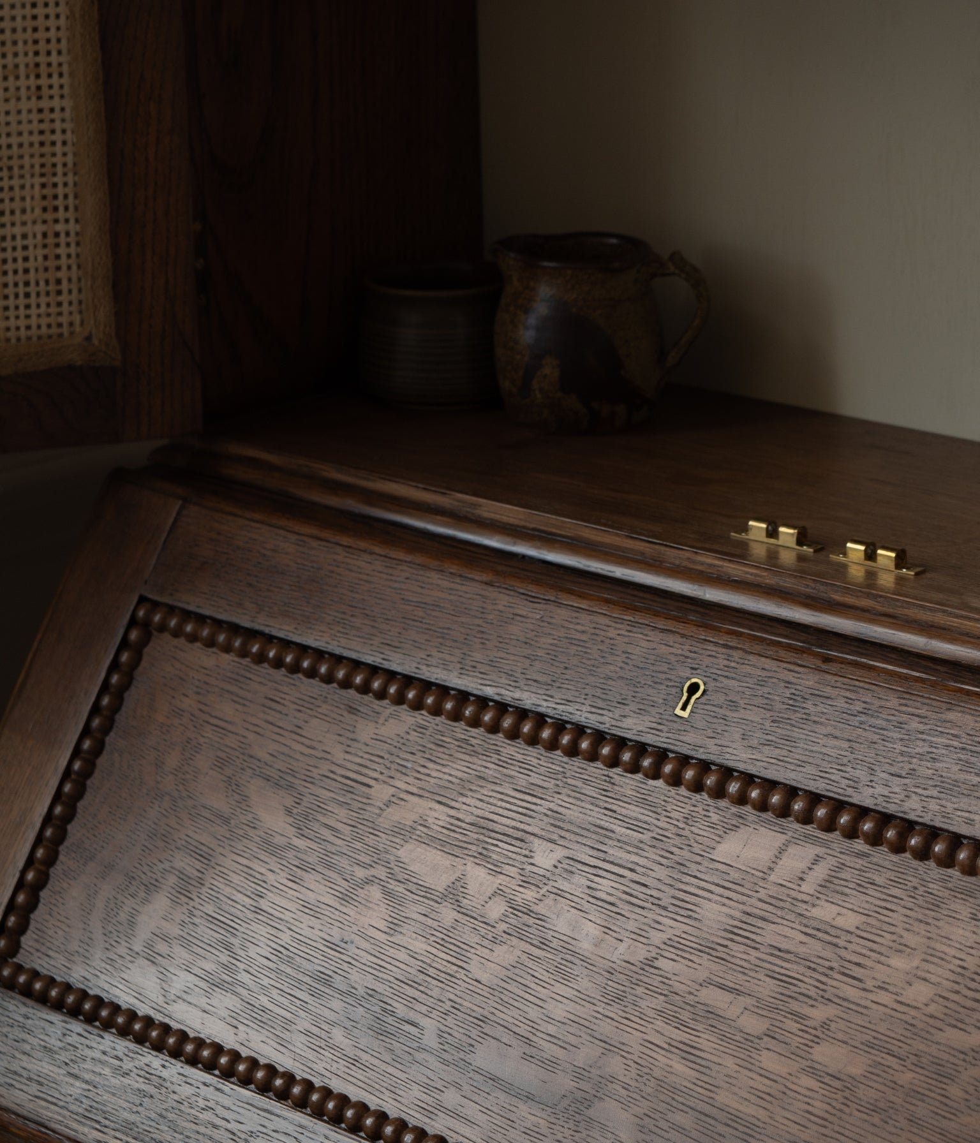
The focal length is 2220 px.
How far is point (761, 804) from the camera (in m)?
1.003
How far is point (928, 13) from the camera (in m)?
1.192
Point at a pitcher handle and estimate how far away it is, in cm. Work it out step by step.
Location: (700, 298)
Opposite edges: (676, 363), (679, 250)
Span in pixels = √((679 - 676)² + (363 - 250)²) = 113 px
Physical span ≈ 6.3 cm
Distance = focal length × physical span / span in pixels = 2220 × 6.3 / 113 = 123.8 cm
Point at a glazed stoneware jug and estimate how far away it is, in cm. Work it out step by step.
Location: (584, 328)
Opposite edges: (557, 431), (610, 235)
Span in pixels = √((610 - 557)² + (431 - 235)²) = 203 px
Physical span ≈ 11.2 cm
Distance = focal length × physical span / span in pixels = 2220 × 11.2 / 203 = 122.5 cm
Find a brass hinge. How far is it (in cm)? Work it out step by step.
Location: (877, 558)
Opposite edges: (831, 552), (924, 568)
Span in pixels = √((924 - 831)² + (568 - 552)²) = 94 px
Physical span ≈ 4.4 cm
Distance = focal length × physical span / span in pixels = 2220 × 4.4 / 94 = 103.9 cm
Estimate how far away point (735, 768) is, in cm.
101.4
